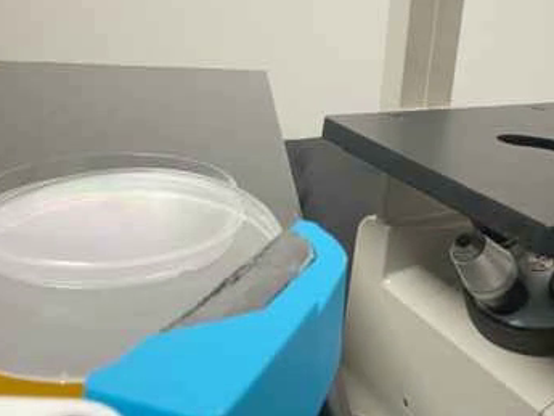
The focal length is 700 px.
How much extra distance from the camera does the spot at (352, 68) have compared with the spot at (455, 8)? Tell me briefly.
Approximately 0.641 m.
Length of the straight line joining the spot at (291, 130) and the spot at (18, 8)? Tell me briefly.
approx 0.430 m
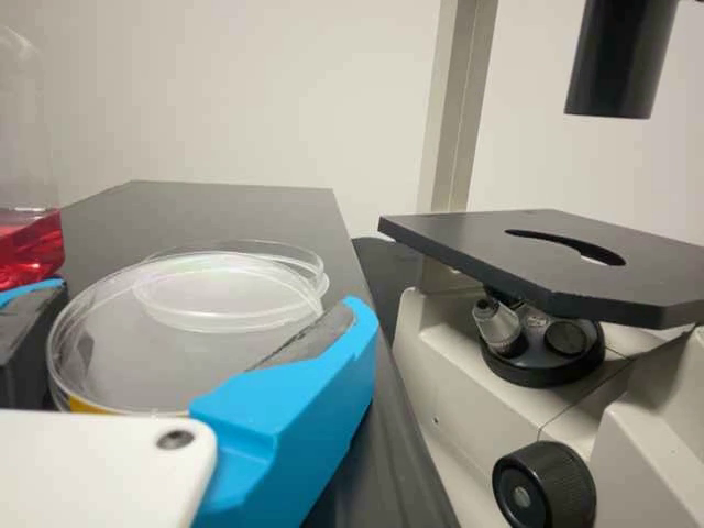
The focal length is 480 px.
How much extra distance from the camera does the spot at (685, 139) have compared with the spot at (458, 353)? Tell me briefly.
Approximately 0.669 m.
Length of the straight line joining the spot at (458, 353) and the spot at (400, 359)? Tell me briefly.
approx 0.069 m
